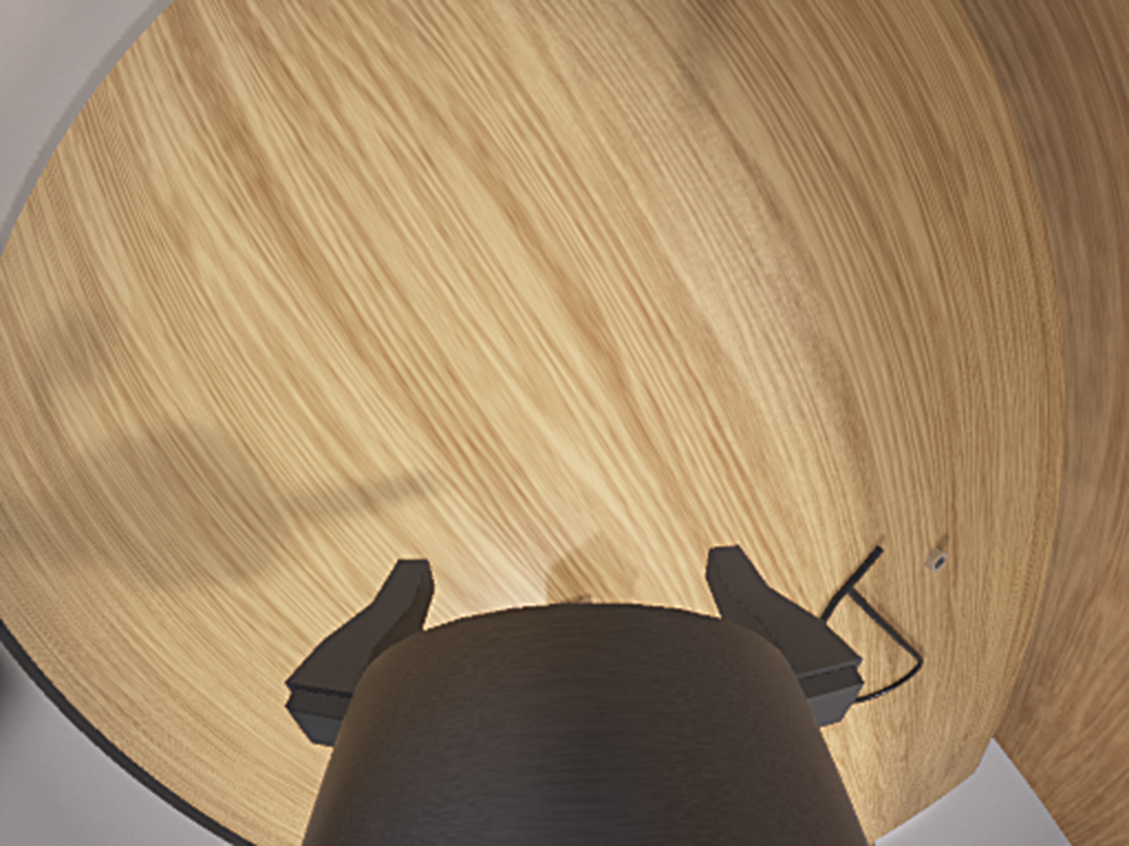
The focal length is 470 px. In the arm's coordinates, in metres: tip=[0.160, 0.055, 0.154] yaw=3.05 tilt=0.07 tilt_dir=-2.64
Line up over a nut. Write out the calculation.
Nut: at (936, 560)
Going straight down, the gripper lands at: (552, 452)
Error right in the image ~ 0.267 m
Error up in the image ~ -0.103 m
Image right, in the arm's axes = (cos(yaw), sin(yaw)) = (cos(3.05), sin(3.05)) = (-0.996, 0.091)
Image up, in the arm's axes = (-sin(yaw), cos(yaw)) = (-0.091, -0.996)
Move = error right * image right + error up * image up = 0.267 * (-0.996, 0.091) + (-0.103) * (-0.091, -0.996) = (-0.257, 0.127) m
New position = tip + move = (0.160, 0.055) + (-0.257, 0.127) = (-0.097, 0.182) m
Distance to move = sqrt((-0.257)**2 + 0.127**2) = 0.287 m
Lined up to begin with (within 0.02 m)? 0.287 >= 0.02, so no
